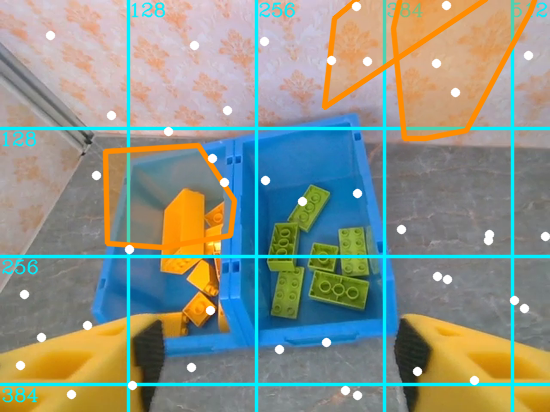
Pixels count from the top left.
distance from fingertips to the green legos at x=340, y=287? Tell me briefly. 31.6 cm, roughly.
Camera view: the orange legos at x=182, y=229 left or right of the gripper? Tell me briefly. The orange legos at x=182, y=229? left.
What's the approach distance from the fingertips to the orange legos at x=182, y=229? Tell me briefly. Around 30.1 cm forward.
